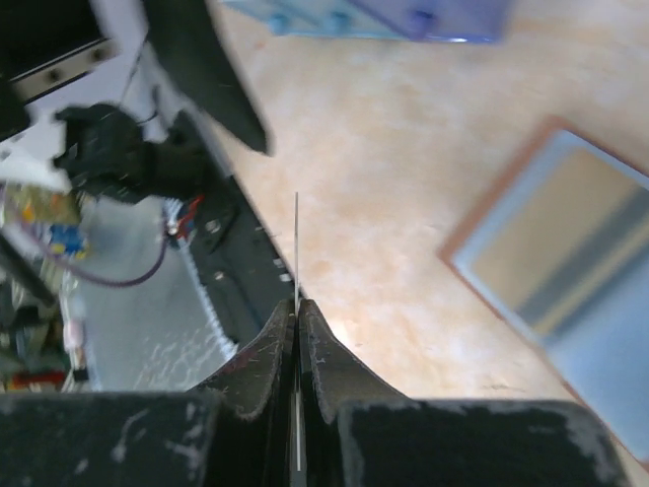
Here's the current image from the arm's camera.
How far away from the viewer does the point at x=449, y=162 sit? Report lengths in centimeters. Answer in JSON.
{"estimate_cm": 29.1}
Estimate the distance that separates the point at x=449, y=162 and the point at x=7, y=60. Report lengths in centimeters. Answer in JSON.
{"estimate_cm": 24.1}
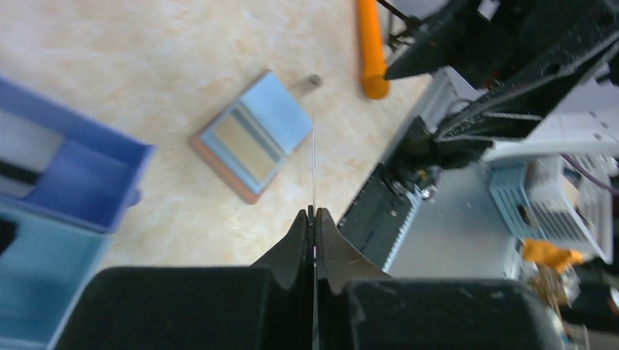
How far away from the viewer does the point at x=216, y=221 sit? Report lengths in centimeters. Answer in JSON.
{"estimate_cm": 35.6}
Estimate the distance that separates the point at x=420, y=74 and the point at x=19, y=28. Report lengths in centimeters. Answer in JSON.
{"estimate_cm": 35.0}
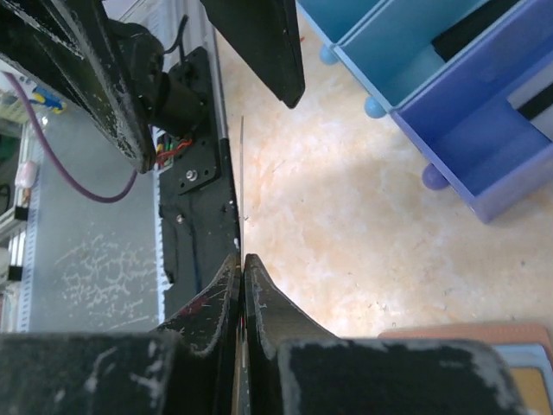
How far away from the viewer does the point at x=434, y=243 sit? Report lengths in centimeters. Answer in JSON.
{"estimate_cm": 28.4}
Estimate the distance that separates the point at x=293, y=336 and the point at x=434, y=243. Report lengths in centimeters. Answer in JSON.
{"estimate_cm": 24.0}
